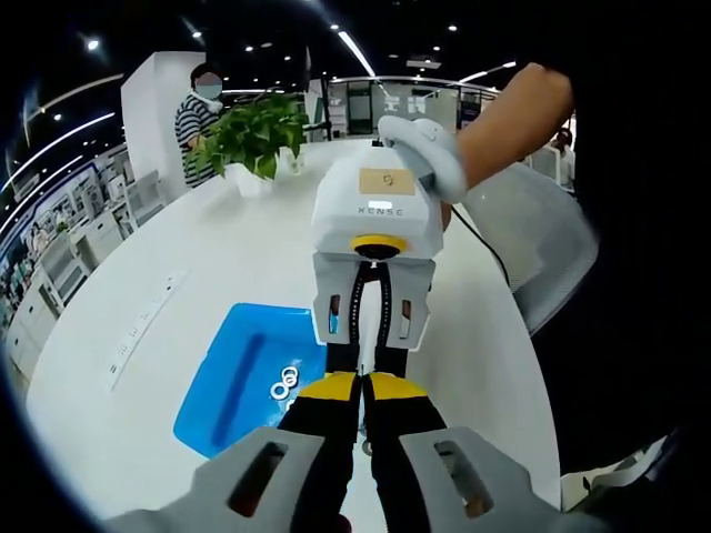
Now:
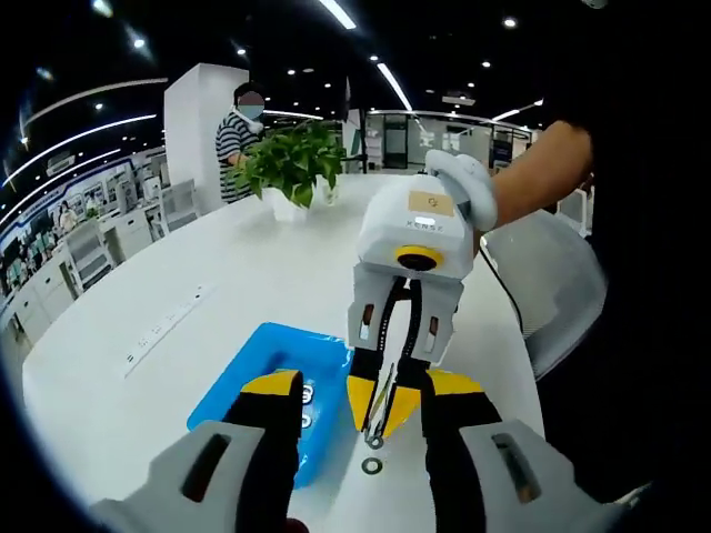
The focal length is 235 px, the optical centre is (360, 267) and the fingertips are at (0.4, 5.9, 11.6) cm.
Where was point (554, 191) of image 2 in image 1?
[529, 145]
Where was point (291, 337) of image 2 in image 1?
[266, 315]
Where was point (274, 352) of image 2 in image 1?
[252, 334]
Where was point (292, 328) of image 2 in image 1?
[266, 305]
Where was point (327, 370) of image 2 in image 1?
[310, 347]
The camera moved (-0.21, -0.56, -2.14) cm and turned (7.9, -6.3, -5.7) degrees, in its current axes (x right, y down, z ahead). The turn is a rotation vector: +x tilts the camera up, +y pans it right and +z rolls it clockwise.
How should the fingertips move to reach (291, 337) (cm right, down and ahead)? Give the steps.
Match in image 1: (266, 315)
Lens distortion: small
With the camera's turn undone = (266, 315) rotated by (-7.9, 6.3, 5.7) degrees = (286, 339)
Parallax in x = 286 - 291 = -5 px, too small to triangulate
Depth by eye ≈ 26.3 cm
Right of the camera ≈ -8.2 cm
Down from the camera ≈ 8.3 cm
From the fingertips = (right, down, depth) - fingertips = (-8.2, 8.3, 26.3) - (0.4, 5.9, 11.6) = (-8.6, 2.4, 14.7) cm
Would the fingertips close on that exact spot? no
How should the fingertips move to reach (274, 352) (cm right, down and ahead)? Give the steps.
Match in image 1: (252, 334)
Lens distortion: small
With the camera's turn undone = (252, 334) rotated by (-7.9, 6.3, 5.7) degrees = (270, 357)
Parallax in y = 357 - 352 = 5 px, too small to triangulate
Depth by eye ≈ 27.3 cm
Right of the camera ≈ -10.9 cm
Down from the camera ≈ 10.9 cm
From the fingertips = (right, down, depth) - fingertips = (-10.9, 10.9, 27.3) - (0.4, 5.9, 11.6) = (-11.3, 5.0, 15.7) cm
Would the fingertips close on that exact spot? no
